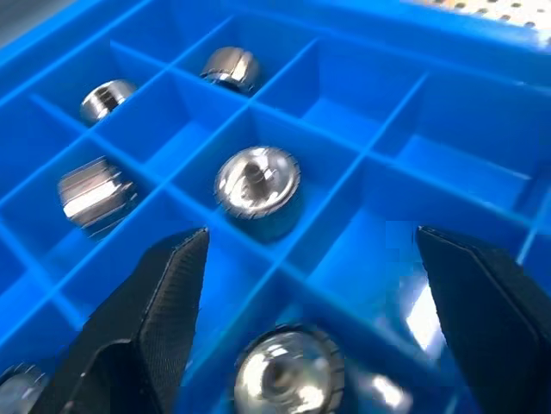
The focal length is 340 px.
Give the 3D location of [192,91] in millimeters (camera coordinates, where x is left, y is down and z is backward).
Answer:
(42, -60, -170)

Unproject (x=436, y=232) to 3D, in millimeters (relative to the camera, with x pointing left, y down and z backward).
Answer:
(-45, 6, -93)

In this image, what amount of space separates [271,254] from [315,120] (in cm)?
9.4

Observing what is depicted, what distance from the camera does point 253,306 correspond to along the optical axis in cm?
10.8

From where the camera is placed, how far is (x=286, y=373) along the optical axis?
10.0cm

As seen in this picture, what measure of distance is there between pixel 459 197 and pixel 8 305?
0.19 m

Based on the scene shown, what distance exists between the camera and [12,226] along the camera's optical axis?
0.14 m

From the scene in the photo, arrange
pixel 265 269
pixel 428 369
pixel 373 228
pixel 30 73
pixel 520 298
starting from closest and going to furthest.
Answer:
pixel 520 298
pixel 428 369
pixel 265 269
pixel 373 228
pixel 30 73

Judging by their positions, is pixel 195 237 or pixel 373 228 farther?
pixel 373 228

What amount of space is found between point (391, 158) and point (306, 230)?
0.06 metres

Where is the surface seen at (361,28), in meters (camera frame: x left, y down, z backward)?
(-0.037, -0.078, -0.143)

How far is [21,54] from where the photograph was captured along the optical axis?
0.16 metres

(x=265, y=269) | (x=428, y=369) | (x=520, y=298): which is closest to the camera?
(x=520, y=298)

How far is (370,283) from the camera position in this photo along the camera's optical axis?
5.10 inches

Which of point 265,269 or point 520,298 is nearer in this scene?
point 520,298

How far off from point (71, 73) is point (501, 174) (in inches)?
8.67

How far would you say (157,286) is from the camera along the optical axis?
0.217 feet

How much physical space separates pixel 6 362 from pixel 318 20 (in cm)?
18.2

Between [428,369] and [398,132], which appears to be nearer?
[428,369]

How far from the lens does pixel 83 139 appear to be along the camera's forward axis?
15.3 cm

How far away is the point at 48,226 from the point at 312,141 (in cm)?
12.6

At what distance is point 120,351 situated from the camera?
0.06 m

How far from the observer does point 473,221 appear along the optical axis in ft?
0.37
